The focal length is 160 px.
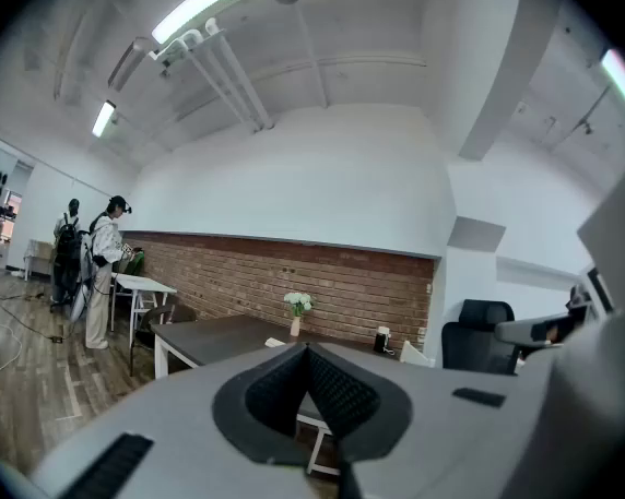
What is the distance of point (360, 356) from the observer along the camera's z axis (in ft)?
0.284

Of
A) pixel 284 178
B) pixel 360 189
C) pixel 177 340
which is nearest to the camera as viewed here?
pixel 177 340

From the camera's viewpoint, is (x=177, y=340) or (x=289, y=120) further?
(x=289, y=120)

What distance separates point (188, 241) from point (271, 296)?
1.332m

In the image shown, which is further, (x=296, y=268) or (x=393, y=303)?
(x=296, y=268)

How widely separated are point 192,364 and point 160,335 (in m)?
0.245

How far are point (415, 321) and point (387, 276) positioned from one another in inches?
14.91

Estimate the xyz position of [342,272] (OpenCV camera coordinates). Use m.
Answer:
(0.223, 0.169, 1.205)

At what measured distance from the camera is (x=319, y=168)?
1.319 m

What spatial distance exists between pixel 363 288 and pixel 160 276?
2507 millimetres

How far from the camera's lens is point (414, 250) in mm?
996

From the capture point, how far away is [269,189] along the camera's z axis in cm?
139.1

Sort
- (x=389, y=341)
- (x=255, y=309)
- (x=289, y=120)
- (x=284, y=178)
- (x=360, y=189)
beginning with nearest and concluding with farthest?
(x=389, y=341) → (x=360, y=189) → (x=255, y=309) → (x=284, y=178) → (x=289, y=120)

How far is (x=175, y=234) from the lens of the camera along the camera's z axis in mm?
1803

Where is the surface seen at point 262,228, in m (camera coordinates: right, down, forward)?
(-0.403, -0.172, 1.303)

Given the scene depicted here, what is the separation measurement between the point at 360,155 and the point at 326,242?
80.5 centimetres

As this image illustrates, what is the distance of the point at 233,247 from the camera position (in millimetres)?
1499

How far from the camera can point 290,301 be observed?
98.3 centimetres

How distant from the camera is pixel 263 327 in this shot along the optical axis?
1054 mm

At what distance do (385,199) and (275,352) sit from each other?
1.245 m

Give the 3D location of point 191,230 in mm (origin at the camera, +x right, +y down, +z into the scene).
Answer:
(-1310, -219, 1544)

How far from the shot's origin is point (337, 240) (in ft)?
3.715

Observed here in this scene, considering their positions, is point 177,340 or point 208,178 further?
point 208,178
